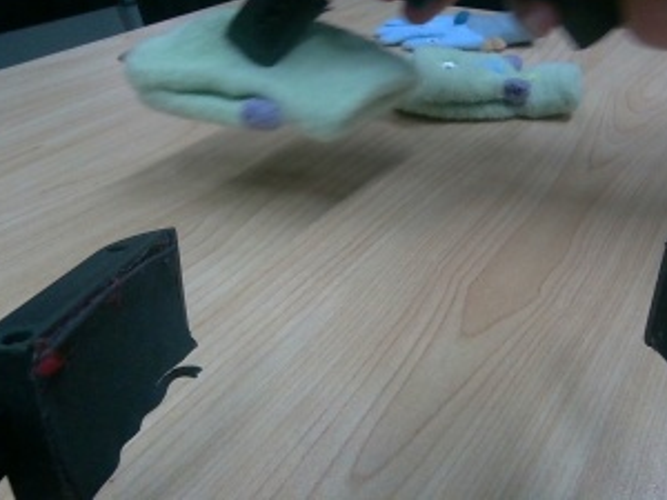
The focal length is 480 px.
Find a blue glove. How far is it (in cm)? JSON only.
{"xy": [463, 30], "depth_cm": 39.3}
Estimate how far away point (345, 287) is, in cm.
18.4
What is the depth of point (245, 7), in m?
0.189
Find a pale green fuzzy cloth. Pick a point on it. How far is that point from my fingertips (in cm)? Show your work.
Where the fingertips would meet: at (412, 265), depth ≈ 11.4 cm
Pale green fuzzy cloth: at (341, 83), depth ≈ 19.6 cm
Ahead = object depth − fingertip depth = 19.6 − 11.4 = 8.2 cm
Right of the fingertips ≈ -2.2 cm
Down from the fingertips ≈ -6.9 cm
Total distance = √(ahead² + right² + down²) = √(8.2² + (-2.2)² + (-6.9)²) = 10.9 cm
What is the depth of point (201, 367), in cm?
15.7
